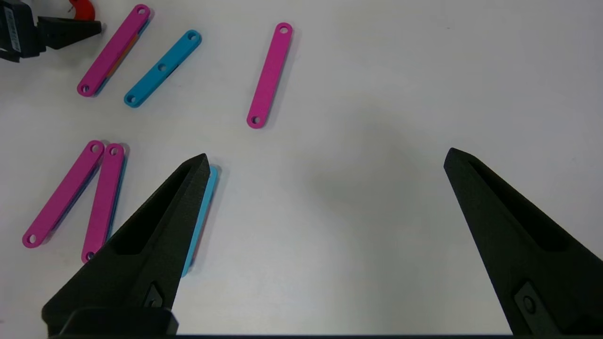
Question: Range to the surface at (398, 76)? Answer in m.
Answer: Around 0.351 m.

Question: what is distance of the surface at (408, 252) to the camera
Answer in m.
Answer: I'd say 0.315 m.

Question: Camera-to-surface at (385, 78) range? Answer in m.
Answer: Looks like 0.351 m.

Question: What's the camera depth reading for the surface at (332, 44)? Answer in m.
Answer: Estimated at 0.360 m.

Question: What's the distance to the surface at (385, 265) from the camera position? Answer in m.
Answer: Somewhere near 0.313 m.

